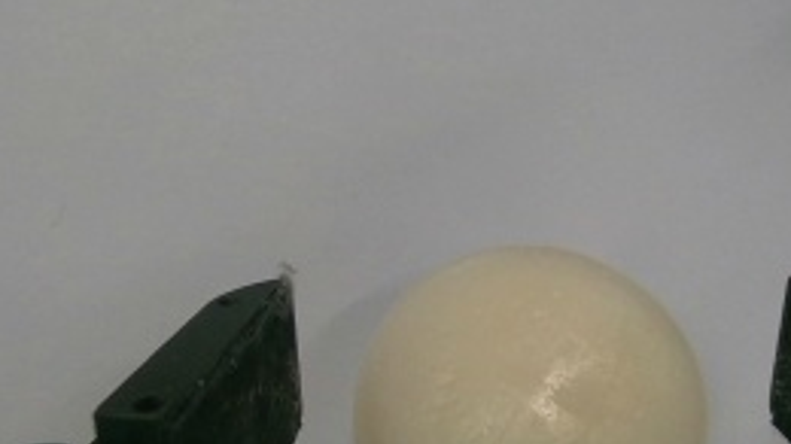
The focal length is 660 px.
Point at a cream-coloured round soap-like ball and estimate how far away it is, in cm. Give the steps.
Pixel: (533, 393)
Endpoints: (357, 424), (704, 424)
Span in pixels = 704 - 357 = 347 px
True span: about 6.2 cm
Depth = focal length * true span / span in pixels = 660 * 6.2 / 347 = 11.8 cm
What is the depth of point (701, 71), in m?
0.22
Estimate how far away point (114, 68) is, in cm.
21.1
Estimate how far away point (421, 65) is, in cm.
21.5
